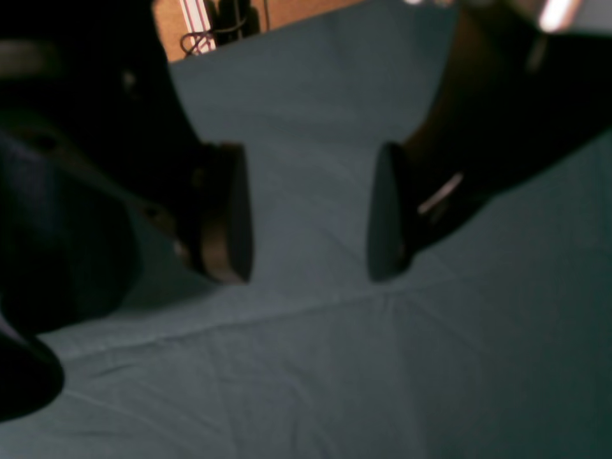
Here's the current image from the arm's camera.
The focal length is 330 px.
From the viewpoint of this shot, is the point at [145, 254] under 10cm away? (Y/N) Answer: N
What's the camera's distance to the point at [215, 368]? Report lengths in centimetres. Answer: around 24.0cm
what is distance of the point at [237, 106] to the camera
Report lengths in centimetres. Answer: around 21.9cm
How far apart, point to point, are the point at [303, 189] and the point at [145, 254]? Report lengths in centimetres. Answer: around 12.1cm
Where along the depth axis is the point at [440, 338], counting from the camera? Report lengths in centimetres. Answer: around 22.5cm
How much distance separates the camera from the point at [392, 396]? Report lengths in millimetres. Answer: around 232mm
